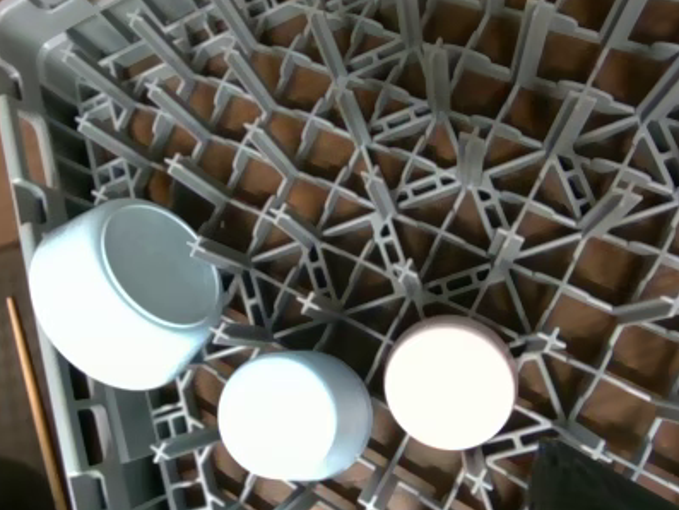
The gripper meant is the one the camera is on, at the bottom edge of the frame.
The side of the gripper that the bowl seen at (125,295) is on is the left.
